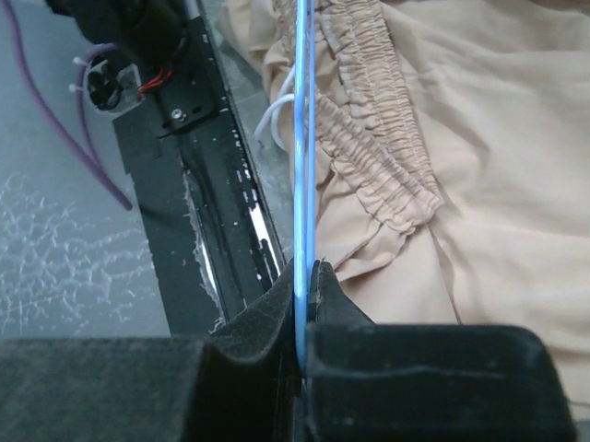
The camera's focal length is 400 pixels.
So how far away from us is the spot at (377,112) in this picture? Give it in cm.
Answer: 32.5 cm.
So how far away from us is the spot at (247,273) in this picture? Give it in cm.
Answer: 35.9 cm.
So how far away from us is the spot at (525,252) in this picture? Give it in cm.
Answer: 28.7 cm.
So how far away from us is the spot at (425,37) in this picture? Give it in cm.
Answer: 31.4 cm.
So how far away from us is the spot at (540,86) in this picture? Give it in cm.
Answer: 28.1 cm.
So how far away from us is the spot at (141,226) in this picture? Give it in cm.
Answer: 40.1 cm.
